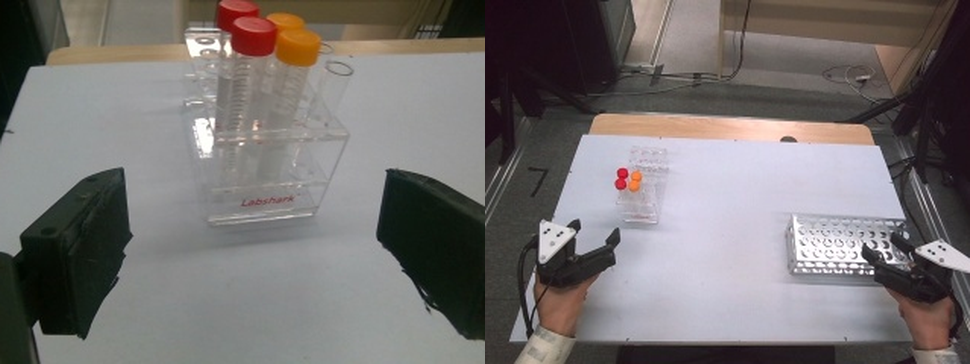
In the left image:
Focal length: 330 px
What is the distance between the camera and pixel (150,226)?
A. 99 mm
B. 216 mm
B. 216 mm
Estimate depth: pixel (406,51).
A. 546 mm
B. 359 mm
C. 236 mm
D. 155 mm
A. 546 mm
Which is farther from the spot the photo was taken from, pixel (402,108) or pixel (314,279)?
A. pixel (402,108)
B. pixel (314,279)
A. pixel (402,108)
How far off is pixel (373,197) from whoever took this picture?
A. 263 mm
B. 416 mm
A. 263 mm
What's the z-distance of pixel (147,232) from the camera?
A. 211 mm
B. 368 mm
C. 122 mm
A. 211 mm
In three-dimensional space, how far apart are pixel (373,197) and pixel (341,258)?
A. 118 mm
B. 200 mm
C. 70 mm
C. 70 mm
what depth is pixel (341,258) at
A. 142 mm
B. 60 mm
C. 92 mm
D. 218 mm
D. 218 mm
